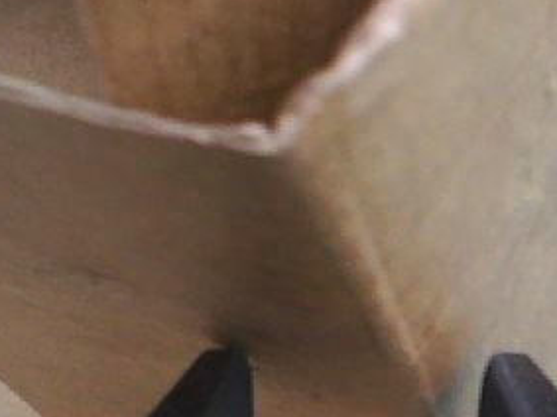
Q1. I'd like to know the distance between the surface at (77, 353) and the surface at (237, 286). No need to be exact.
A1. ~6 centimetres.

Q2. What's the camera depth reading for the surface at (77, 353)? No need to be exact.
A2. ~15 centimetres.

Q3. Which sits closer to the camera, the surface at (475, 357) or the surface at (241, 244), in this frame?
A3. The surface at (241, 244).

